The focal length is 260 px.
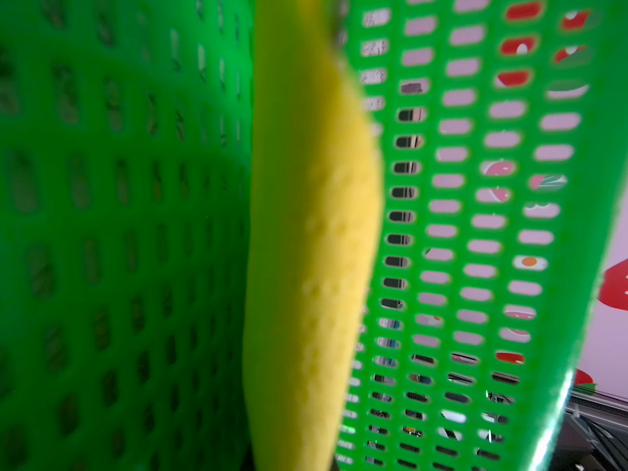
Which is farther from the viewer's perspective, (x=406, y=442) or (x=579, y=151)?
(x=406, y=442)

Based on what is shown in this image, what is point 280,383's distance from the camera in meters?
0.062

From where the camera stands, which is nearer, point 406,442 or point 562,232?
point 562,232

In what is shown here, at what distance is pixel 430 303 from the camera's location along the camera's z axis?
87 mm

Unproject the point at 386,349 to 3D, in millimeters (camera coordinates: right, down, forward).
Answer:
(24, 36, 90)

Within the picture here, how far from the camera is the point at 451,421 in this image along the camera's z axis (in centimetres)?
9.3

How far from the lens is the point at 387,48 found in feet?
0.249

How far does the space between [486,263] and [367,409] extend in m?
0.062

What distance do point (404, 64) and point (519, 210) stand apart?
1.92 inches

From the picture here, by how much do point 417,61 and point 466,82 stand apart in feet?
0.044

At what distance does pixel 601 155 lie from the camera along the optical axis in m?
0.072

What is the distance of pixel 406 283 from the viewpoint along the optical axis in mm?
87

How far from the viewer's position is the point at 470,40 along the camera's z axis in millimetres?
73

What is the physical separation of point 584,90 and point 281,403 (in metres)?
0.100

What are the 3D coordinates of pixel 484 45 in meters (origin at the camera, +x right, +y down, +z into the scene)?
(0.042, -0.044, 0.072)

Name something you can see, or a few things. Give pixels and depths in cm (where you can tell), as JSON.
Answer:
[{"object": "basket wall", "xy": [495, 204], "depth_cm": 7.8}, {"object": "napkin", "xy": [312, 244]}]

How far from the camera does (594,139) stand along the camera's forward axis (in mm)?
72
